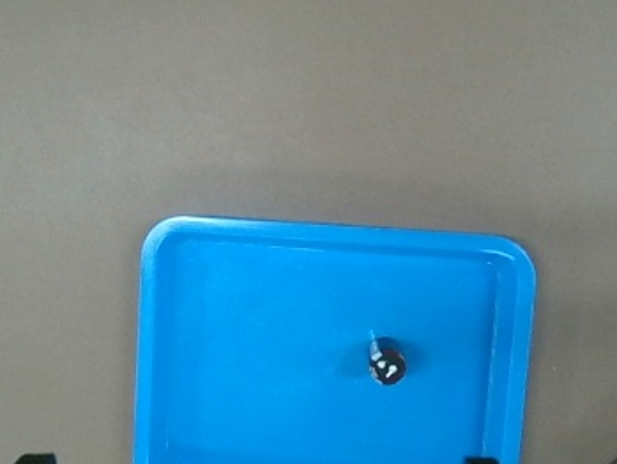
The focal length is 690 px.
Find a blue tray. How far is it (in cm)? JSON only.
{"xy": [264, 415], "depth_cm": 62.2}
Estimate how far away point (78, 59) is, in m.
0.61
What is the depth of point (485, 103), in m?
0.59
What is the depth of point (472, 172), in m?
0.60
